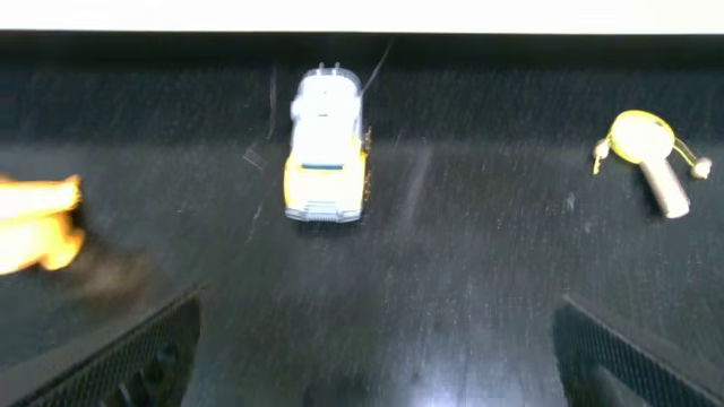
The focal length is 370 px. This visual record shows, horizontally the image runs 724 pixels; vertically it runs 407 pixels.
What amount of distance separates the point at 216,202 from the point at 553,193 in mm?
289

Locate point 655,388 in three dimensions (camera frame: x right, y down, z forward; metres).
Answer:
(0.053, 0.032, 0.064)

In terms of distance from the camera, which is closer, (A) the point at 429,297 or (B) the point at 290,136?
(A) the point at 429,297

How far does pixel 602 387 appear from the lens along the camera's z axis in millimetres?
79

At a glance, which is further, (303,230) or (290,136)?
(290,136)

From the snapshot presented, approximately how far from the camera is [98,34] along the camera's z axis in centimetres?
40.0

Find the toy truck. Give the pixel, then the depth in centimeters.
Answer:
(326,147), 25.1 centimeters

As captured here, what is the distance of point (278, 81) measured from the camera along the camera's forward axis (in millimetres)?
371

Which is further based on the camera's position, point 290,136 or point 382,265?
point 290,136

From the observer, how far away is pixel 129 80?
36.9 centimetres

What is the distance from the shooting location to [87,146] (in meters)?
0.332

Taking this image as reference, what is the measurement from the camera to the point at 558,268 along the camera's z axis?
28.6 centimetres

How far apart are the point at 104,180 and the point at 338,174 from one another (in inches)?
8.33

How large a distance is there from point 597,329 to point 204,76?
1.290 ft

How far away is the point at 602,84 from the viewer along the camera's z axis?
0.376 m

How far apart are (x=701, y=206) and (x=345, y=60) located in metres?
0.352

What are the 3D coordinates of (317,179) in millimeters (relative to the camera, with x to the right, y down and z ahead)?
(-27, -18, 266)

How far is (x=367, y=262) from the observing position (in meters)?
0.286
